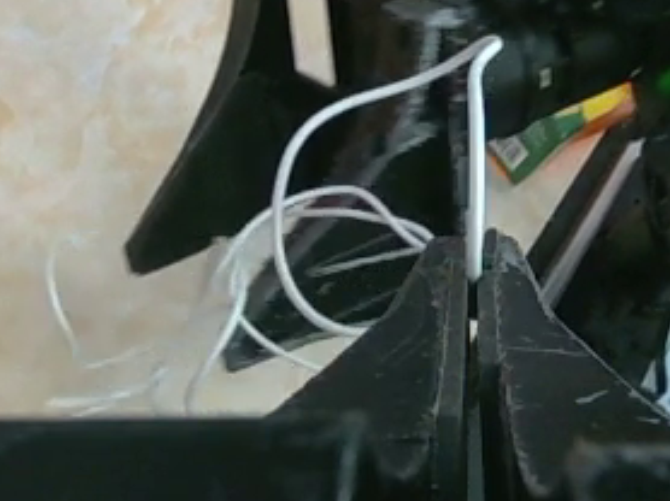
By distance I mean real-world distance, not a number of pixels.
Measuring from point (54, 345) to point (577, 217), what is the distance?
1.083 ft

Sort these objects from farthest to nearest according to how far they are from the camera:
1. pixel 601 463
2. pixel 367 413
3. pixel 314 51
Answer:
pixel 314 51
pixel 367 413
pixel 601 463

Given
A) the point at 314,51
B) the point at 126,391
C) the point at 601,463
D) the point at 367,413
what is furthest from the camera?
the point at 314,51

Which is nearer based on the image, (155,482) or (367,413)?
(155,482)

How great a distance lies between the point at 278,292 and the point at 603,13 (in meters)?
0.154

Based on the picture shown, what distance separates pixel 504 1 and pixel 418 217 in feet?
0.298

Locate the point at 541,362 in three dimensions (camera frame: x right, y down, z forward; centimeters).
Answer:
(2.0, 1.1, 9.3)

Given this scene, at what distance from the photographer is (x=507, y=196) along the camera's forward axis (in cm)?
60.4

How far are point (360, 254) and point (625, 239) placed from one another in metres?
0.311

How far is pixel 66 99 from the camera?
53.3 centimetres

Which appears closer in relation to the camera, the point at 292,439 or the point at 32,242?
the point at 292,439

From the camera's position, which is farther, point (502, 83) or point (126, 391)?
point (126, 391)

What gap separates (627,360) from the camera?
56.1 cm

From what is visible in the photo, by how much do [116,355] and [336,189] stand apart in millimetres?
234

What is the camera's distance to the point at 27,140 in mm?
515

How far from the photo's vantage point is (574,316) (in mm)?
567

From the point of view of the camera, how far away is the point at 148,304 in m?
0.497

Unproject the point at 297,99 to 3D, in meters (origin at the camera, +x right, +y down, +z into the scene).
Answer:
(-0.014, -0.057, 0.354)

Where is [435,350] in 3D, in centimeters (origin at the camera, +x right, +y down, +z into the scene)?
(1.0, 1.0, 9.8)

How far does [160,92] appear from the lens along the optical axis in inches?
21.84

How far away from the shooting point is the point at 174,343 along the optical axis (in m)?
0.493

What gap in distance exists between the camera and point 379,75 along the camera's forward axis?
0.940 ft

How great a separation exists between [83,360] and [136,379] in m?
0.026
